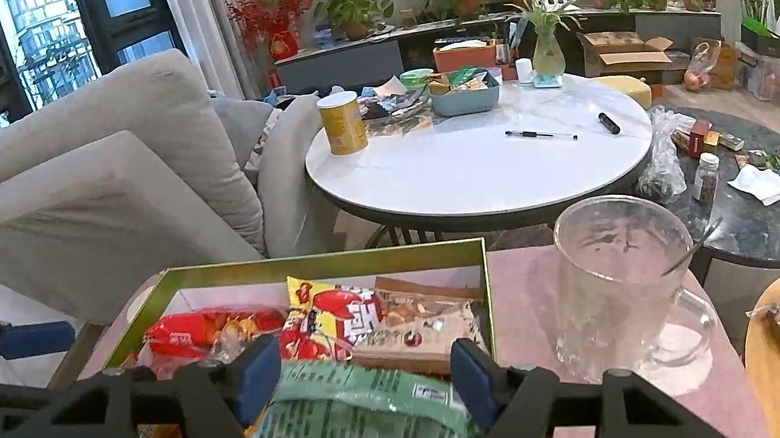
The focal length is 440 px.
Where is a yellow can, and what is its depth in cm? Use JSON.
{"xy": [343, 123], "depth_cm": 86.8}
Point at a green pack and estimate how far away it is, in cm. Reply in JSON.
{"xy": [361, 420], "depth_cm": 19.2}
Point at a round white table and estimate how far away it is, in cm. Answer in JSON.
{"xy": [478, 161], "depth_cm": 74.0}
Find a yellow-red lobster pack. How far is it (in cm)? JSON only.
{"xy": [331, 320], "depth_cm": 28.1}
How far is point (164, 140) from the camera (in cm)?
52.4
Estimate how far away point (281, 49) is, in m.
2.19
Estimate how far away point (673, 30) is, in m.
1.73
